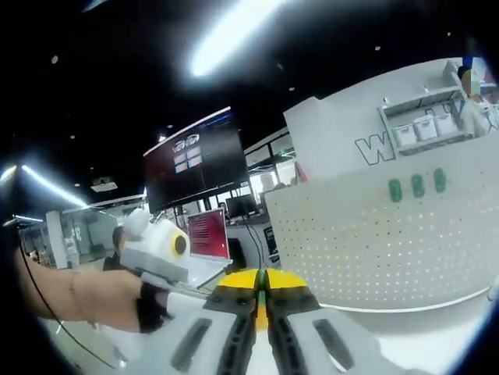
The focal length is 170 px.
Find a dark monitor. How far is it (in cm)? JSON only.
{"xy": [239, 206], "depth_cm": 322.0}
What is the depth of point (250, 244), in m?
2.56
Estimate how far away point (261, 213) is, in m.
3.23
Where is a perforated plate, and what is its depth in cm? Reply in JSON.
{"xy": [368, 251], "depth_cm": 28.7}
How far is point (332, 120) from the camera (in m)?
2.51
